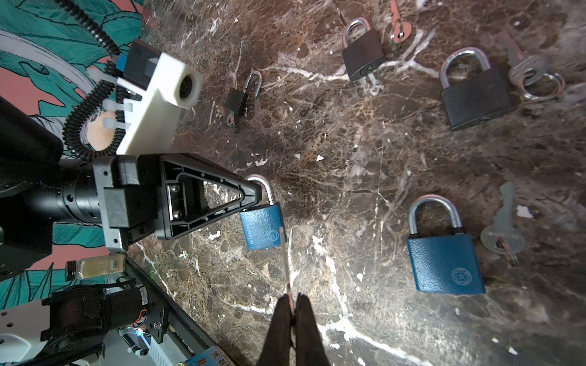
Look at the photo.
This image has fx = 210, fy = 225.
In the actual world, the blue padlock located at (446, 270) is how far from the key located at (529, 66) (centimeters)? Return JSON.
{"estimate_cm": 12.9}

Quick question, how long is the dark padlock located at (479, 99) (centimeters)? Return JSON.
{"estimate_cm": 5.1}

How much distance separates the camera from the dark padlock located at (479, 99) (centimeters)? Return JSON.
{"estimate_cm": 13.1}

